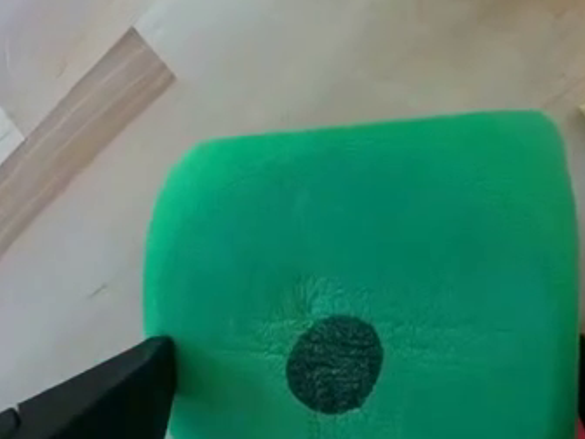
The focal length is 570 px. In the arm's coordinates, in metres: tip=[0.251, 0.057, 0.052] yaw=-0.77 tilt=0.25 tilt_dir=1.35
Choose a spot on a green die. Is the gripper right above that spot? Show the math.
Green die: at (364, 321)
Going straight down, the gripper lands at: (377, 357)
Offset right in the image ≈ -0.002 m
Offset up in the image ≈ 0.009 m
Image right, in the arm's axes = (cos(yaw), sin(yaw)) = (cos(-0.77), sin(-0.77)) = (0.718, -0.696)
Image up, in the arm's axes = (-sin(yaw), cos(yaw)) = (0.696, 0.718)
Move = offset right × image right + offset up × image up = -0.002 × (0.718, -0.696) + 0.009 × (0.696, 0.718) = (0.005, 0.008) m
Goal = tip + move = (0.251, 0.057) + (0.005, 0.008) = (0.256, 0.065) m
Distance to move = √(0.005² + 0.008²) = 0.009 m
Lined up (within 0.02 m)? 0.009 < 0.02, so yes
